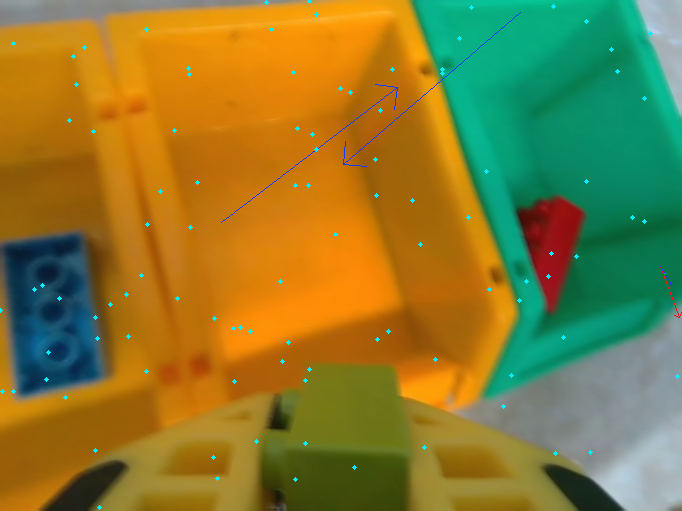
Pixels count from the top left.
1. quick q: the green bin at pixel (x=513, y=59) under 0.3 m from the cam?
Yes
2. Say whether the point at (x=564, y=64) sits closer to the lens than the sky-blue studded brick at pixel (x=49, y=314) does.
No
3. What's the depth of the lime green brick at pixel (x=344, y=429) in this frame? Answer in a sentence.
From where the picture was taken, the lime green brick at pixel (x=344, y=429) is about 0.064 m away.
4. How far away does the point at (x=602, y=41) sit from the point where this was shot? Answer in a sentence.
The camera is separated from the point at (x=602, y=41) by 0.224 m.
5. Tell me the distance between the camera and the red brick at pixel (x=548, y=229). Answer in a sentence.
The range from the camera to the red brick at pixel (x=548, y=229) is 0.231 m.
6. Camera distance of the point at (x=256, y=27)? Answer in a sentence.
Measured from the camera, the point at (x=256, y=27) is 0.160 m away.
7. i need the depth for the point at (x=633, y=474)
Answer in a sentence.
Seen from the camera, the point at (x=633, y=474) lies at a depth of 0.257 m.
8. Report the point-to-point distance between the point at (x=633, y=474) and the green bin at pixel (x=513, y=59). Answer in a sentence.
The vector from the point at (x=633, y=474) to the green bin at pixel (x=513, y=59) has a length of 0.253 m.
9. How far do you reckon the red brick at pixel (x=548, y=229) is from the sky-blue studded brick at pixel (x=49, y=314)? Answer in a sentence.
The vector from the red brick at pixel (x=548, y=229) to the sky-blue studded brick at pixel (x=49, y=314) has a length of 0.241 m.
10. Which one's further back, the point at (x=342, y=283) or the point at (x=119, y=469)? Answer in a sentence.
Between the point at (x=342, y=283) and the point at (x=119, y=469), the more distant from the lens is the point at (x=342, y=283).
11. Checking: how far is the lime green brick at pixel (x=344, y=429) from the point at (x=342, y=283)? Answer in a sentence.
The lime green brick at pixel (x=344, y=429) and the point at (x=342, y=283) are 0.164 m apart.
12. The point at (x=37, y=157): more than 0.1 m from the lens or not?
Yes
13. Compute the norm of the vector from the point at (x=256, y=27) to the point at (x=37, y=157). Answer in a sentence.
The distance from the point at (x=256, y=27) to the point at (x=37, y=157) is 0.124 m.
